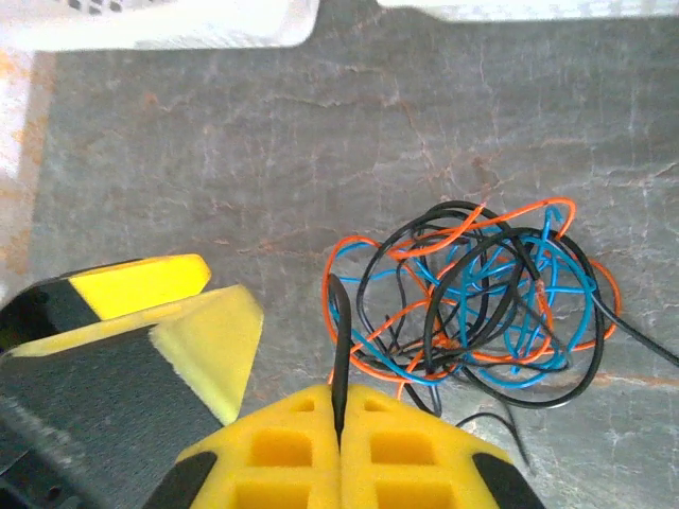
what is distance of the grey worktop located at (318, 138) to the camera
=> About 26 centimeters
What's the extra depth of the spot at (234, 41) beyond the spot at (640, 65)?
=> About 7 centimeters
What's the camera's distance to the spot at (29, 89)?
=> About 48 centimeters
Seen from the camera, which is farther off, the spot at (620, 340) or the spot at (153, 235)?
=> The spot at (153, 235)
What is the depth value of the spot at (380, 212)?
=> About 24 centimeters
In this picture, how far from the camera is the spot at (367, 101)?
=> About 24 centimeters
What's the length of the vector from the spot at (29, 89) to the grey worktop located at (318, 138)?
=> About 43 centimeters
